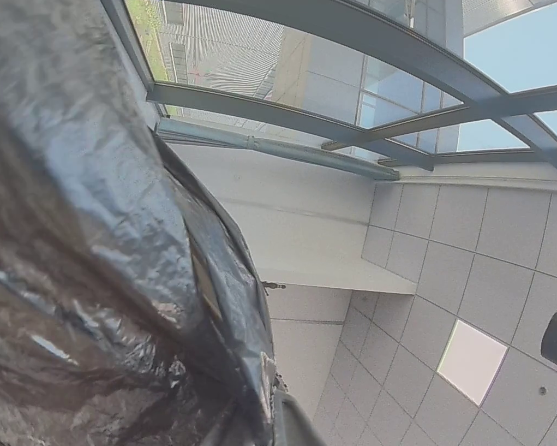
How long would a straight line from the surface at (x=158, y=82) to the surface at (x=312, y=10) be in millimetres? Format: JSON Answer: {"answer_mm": 1704}
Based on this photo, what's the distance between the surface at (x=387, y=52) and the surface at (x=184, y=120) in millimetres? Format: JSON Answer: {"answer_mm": 2536}
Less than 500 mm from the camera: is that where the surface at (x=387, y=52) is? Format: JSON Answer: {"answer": false}
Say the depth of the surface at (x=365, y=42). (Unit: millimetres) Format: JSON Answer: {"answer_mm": 957}
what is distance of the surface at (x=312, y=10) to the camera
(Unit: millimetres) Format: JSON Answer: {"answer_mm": 896}
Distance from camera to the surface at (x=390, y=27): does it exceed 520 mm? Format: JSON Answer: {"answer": true}
